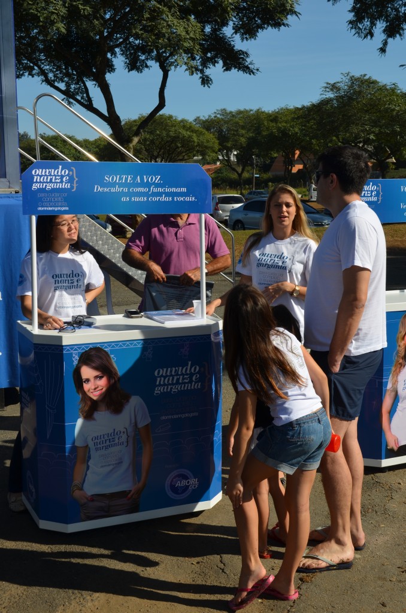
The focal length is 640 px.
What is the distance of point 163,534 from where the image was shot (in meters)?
3.70

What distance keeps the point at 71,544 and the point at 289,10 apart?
22106 mm

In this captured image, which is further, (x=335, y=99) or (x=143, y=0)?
(x=335, y=99)

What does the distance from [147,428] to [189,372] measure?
40 cm

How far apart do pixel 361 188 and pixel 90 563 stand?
7.95 feet

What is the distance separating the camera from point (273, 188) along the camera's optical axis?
13.8 feet

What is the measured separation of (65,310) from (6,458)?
1530 mm

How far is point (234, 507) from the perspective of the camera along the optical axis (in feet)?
9.66

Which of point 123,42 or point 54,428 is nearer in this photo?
point 54,428

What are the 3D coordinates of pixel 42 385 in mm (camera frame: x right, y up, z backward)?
(-866, -424, -3459)

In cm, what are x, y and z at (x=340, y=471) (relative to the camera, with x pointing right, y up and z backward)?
(70, -84, -327)

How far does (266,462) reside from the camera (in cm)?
290

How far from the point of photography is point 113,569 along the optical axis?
3318 mm

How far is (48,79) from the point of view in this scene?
889 inches

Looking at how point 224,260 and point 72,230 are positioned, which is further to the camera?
point 224,260

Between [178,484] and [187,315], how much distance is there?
1000mm

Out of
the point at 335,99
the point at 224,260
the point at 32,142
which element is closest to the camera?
the point at 224,260

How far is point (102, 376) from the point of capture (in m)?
3.46

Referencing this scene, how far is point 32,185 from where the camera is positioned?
3.30 meters

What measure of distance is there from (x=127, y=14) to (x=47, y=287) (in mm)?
18392

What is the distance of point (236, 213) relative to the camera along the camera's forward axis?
27297mm

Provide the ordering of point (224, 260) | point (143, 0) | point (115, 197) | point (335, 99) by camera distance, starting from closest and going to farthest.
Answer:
point (115, 197), point (224, 260), point (143, 0), point (335, 99)

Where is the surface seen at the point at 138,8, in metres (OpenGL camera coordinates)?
(-1.97, 9.03, -19.44)
